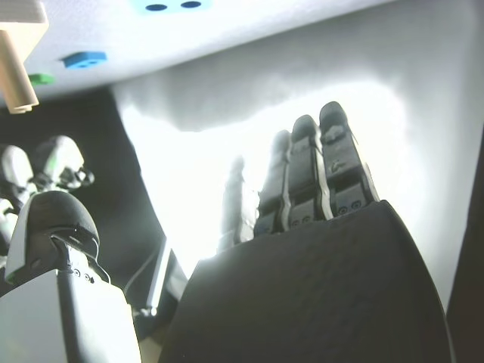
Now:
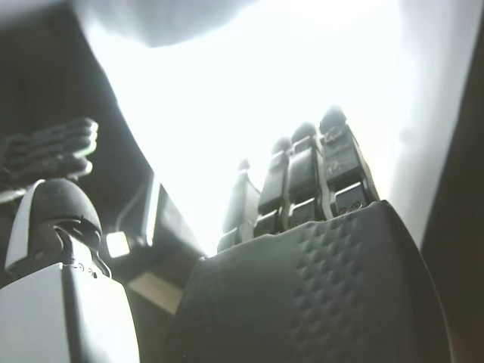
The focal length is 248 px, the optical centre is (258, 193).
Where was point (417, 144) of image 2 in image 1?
[428, 242]
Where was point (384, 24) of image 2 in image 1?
[393, 137]
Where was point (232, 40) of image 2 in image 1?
[254, 136]
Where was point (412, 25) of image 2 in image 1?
[419, 140]
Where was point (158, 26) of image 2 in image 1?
[189, 117]
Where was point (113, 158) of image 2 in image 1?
[129, 223]
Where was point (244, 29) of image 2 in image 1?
[265, 129]
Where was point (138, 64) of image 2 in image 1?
[166, 144]
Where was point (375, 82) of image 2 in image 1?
[385, 183]
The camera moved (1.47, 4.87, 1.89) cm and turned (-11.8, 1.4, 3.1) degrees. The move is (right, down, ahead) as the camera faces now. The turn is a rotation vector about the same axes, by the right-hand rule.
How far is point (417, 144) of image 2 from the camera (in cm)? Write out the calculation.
In image 1: (428, 242)
Lens distortion: small
Corrected for the turn = (428, 242) rotated by (11.8, -1.4, -3.1) degrees = (418, 181)
Parallax in y = 181 − 144 = 37 px
Pixels from centre = 181 − 193 = -12 px
Depth = (focal length × move down − pixels from centre × move ahead) ÷ parallax = (248 × 4.87 − (-12) × 1.89) ÷ 37 = (1207.76 − (-22.68)) ÷ 37 = 1230.44 ÷ 37 = 33.3 cm
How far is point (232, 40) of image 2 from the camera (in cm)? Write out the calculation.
In image 1: (254, 136)
Lens distortion: small
Corrected for the turn = (254, 136) rotated by (11.8, -1.4, -3.1) degrees = (243, 79)
Parallax in y = 79 − 40 = 39 px
Pixels from centre = 79 − 193 = -114 px
Depth = (focal length × move down − pixels from centre × move ahead) ÷ parallax = (248 × 4.87 − (-114) × 1.89) ÷ 39 = (1207.76 − (-215.46)) ÷ 39 = 1423.22 ÷ 39 = 36.5 cm
